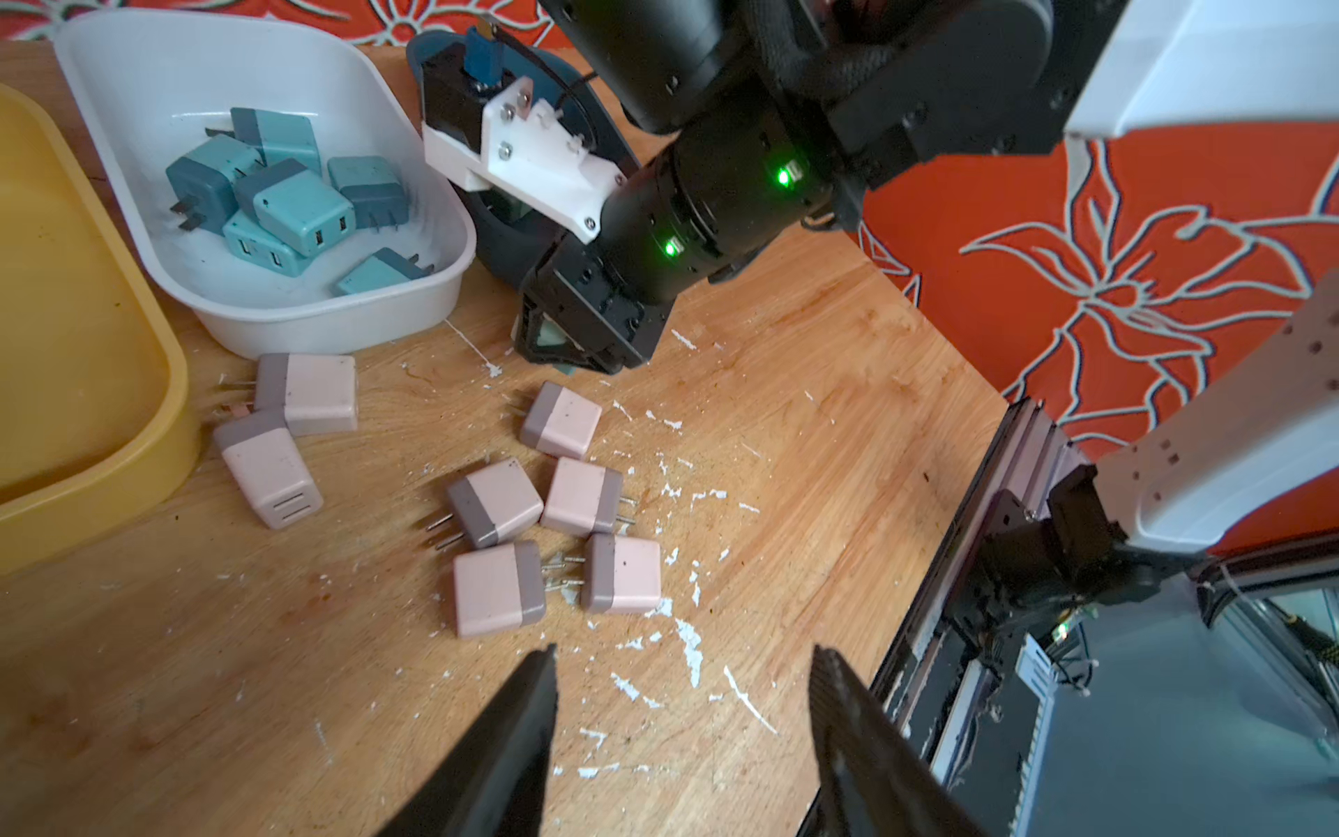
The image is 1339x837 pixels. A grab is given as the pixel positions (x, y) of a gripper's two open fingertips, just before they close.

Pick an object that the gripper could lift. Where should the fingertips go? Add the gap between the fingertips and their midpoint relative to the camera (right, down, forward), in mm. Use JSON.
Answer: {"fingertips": [[293, 425], [297, 537]], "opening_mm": 63, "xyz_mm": [-208, 38, 256]}

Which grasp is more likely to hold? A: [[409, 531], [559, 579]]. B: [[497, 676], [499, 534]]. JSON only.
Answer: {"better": "A", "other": "finger_hits_object"}

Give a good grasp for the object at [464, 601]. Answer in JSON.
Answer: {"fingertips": [[559, 582], [633, 527]]}

